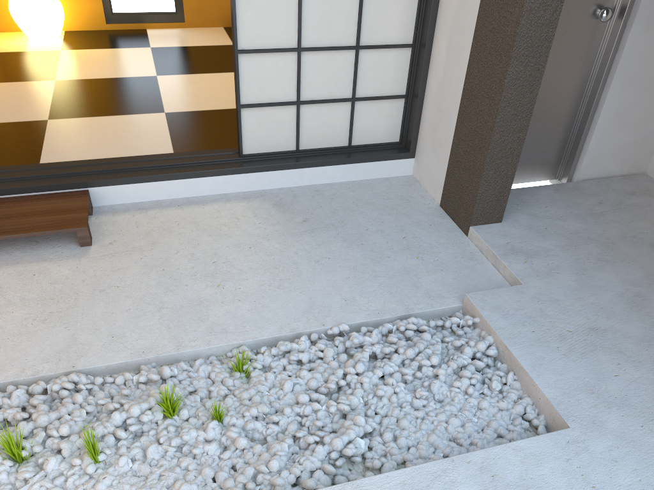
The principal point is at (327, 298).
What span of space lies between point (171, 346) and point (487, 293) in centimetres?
127

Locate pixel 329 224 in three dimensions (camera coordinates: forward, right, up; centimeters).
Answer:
(279, 1, 37)

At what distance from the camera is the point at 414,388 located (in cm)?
202

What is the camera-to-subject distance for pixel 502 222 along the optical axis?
9.08 ft

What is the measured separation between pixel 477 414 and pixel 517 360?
0.87 ft

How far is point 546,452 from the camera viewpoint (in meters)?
1.72

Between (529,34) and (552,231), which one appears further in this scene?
(552,231)

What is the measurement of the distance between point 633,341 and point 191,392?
165cm

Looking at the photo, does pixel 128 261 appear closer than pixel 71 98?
Yes

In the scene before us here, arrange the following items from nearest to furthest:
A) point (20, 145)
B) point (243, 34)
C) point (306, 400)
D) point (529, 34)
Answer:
point (306, 400) → point (529, 34) → point (243, 34) → point (20, 145)

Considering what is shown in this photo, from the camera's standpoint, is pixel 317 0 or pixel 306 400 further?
pixel 317 0

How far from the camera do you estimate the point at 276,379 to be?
78.9 inches

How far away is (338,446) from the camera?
1744mm

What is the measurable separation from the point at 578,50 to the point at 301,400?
7.35 feet

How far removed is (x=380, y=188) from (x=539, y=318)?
125cm

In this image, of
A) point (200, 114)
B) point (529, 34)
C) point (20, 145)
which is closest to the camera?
point (529, 34)

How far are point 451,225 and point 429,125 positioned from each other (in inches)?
22.3

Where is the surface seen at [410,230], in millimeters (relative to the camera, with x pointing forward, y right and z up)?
(2788, 412, 338)

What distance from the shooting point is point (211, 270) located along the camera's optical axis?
2447 mm

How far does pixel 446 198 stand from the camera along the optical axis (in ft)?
9.54

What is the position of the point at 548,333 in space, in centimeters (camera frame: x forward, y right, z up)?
(214, 84, -13)

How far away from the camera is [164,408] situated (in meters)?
1.80

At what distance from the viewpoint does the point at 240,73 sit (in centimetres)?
273
